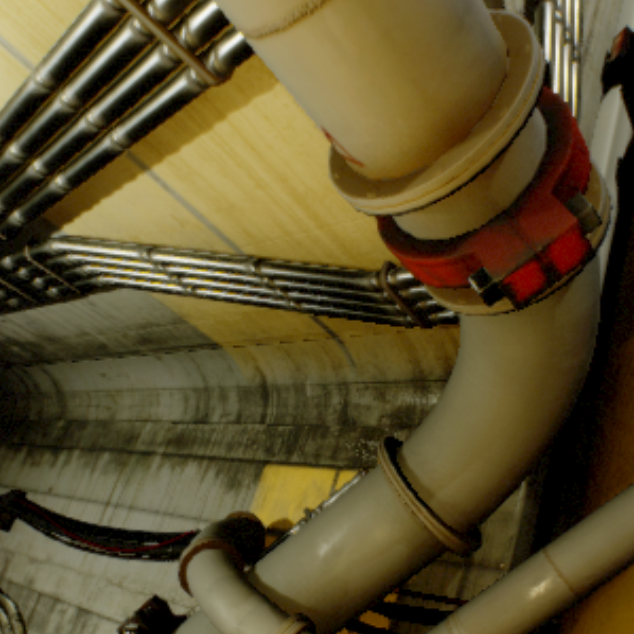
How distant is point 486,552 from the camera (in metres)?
3.20

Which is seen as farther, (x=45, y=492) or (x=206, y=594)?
(x=45, y=492)

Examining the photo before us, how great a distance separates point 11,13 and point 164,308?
2.15m

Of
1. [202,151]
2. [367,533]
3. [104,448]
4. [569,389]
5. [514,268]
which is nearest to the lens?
[514,268]

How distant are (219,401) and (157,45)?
10.3ft

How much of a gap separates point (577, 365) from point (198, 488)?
3.18m

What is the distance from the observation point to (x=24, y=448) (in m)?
6.89

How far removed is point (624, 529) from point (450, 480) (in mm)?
687

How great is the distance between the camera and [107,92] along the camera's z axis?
272cm

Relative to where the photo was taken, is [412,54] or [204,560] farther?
[204,560]

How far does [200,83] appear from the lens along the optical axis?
2464 mm

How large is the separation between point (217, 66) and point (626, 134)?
2702 millimetres

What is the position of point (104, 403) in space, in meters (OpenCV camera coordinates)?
(-1.96, 0.85, 6.25)

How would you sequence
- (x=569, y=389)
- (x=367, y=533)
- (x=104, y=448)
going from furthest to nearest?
(x=104, y=448)
(x=367, y=533)
(x=569, y=389)

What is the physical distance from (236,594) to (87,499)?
3277 mm

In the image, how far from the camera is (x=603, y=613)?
2.49m

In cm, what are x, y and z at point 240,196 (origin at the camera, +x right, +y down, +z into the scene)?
(-34, -52, 322)

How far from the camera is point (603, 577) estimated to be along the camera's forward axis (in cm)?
252

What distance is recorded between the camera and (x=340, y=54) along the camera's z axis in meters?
1.63

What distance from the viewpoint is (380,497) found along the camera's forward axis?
9.41 feet

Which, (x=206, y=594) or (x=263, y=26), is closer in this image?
(x=263, y=26)

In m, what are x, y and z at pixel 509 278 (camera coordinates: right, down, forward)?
(0.52, -0.09, 1.84)

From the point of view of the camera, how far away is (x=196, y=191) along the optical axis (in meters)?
3.30
